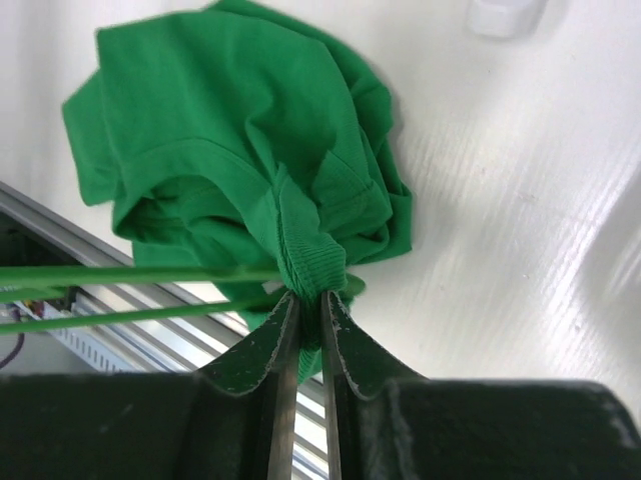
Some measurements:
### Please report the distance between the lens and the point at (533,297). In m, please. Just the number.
0.228

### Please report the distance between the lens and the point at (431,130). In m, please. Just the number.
0.237

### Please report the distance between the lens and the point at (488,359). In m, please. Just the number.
0.247

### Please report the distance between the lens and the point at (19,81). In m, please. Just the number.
0.418

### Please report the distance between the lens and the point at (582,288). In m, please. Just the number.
0.216

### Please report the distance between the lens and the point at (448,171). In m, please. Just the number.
0.236

